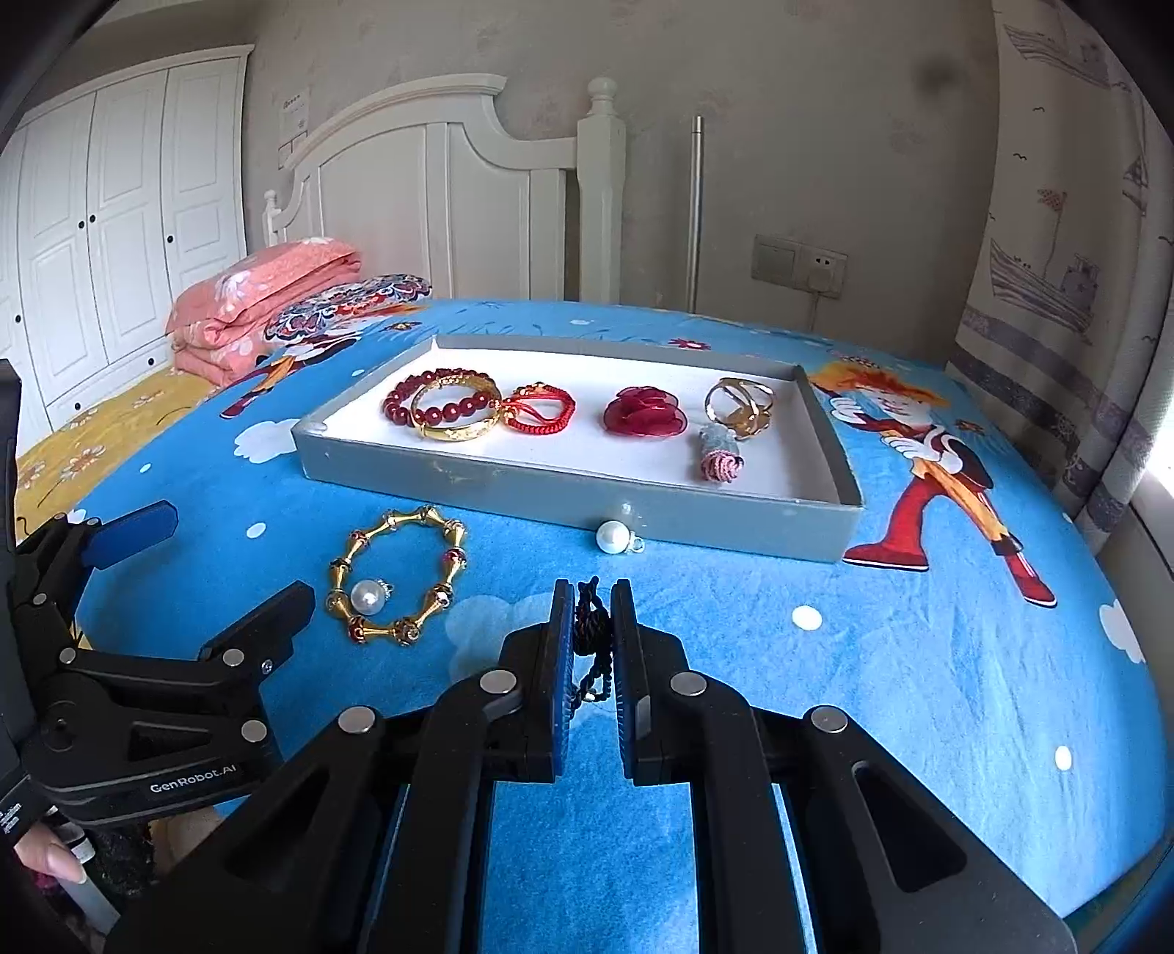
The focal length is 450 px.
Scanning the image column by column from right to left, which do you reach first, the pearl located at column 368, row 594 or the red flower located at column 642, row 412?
the red flower
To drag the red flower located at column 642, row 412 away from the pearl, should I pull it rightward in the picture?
yes
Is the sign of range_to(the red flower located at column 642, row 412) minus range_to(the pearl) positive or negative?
positive
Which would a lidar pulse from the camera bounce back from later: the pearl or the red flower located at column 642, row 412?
the red flower
